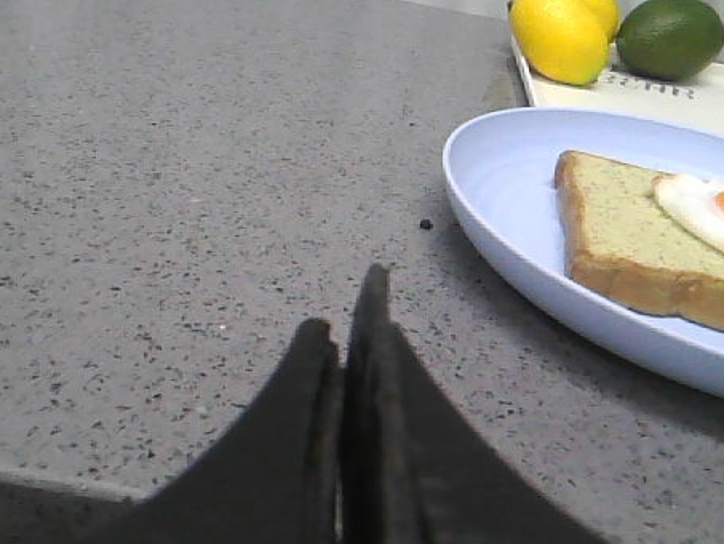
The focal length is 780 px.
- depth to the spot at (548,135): 0.401 m
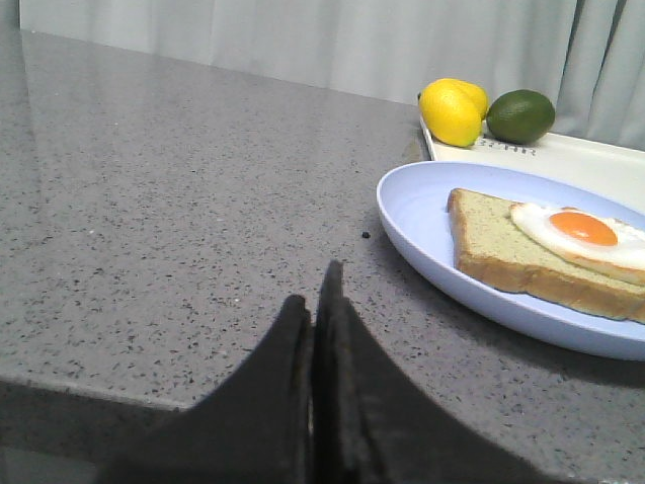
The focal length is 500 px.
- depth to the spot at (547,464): 0.193 m
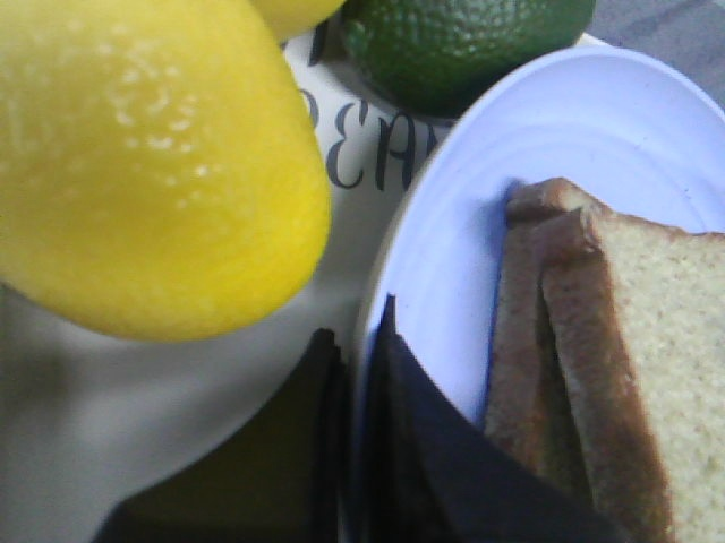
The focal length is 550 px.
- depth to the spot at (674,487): 0.127 m
